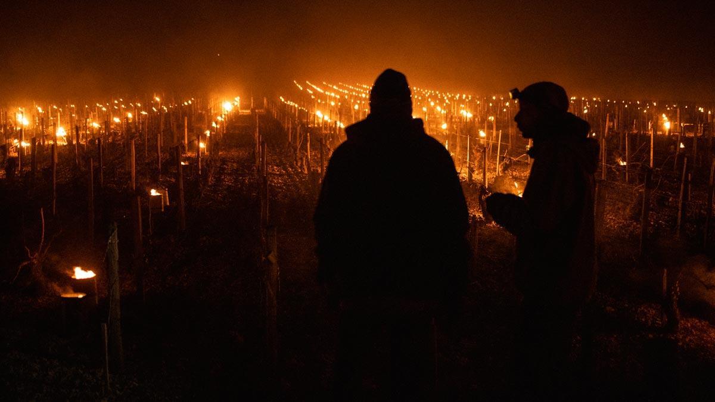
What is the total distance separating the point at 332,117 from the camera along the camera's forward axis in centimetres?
3806

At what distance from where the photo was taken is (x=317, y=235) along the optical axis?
2406 millimetres

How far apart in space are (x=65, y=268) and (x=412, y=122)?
773 centimetres

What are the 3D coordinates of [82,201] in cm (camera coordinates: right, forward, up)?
(-690, 1196, 0)

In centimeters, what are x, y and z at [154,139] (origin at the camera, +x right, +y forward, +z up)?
(-922, 2166, 282)

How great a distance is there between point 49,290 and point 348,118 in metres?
29.8

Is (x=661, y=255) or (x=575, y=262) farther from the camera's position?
(x=661, y=255)

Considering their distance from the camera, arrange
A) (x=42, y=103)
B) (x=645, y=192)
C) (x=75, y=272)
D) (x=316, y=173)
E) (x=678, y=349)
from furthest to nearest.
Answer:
(x=42, y=103)
(x=316, y=173)
(x=645, y=192)
(x=75, y=272)
(x=678, y=349)

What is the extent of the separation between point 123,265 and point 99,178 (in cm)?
509

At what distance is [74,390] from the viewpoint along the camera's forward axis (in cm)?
376

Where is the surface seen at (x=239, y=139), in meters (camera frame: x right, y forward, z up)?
(-6.32, 25.48, 3.28)

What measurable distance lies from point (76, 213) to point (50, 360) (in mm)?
7805

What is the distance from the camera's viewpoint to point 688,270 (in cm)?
703

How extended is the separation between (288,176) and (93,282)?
32.3ft

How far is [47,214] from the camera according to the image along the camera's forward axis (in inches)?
429

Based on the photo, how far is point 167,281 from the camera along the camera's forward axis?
293 inches

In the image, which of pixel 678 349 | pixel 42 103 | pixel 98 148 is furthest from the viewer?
pixel 42 103

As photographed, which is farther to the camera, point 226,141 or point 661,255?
point 226,141

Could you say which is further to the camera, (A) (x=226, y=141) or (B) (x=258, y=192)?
(A) (x=226, y=141)

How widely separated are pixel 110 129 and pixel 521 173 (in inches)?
882

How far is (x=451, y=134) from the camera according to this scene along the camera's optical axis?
22281mm

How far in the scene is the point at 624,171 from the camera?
14625mm

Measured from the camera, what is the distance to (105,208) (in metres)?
11.3
